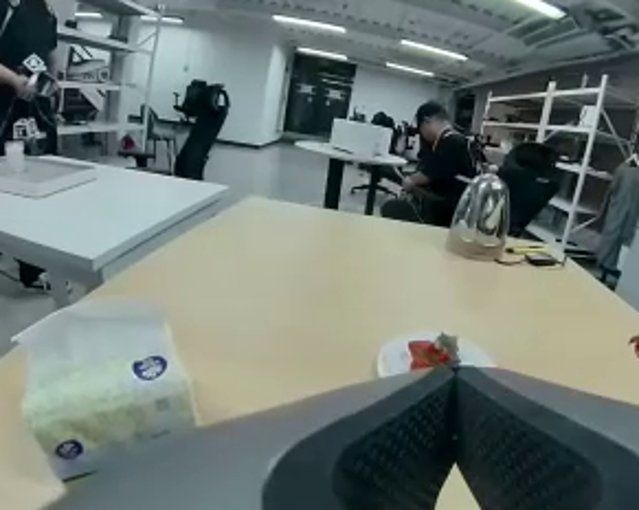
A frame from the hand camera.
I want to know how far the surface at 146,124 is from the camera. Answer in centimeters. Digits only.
379.5

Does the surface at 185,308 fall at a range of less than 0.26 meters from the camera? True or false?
false

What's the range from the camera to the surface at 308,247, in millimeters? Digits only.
739

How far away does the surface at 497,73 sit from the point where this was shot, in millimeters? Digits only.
4146

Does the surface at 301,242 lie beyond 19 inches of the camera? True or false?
true

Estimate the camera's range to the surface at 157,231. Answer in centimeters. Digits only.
73.9

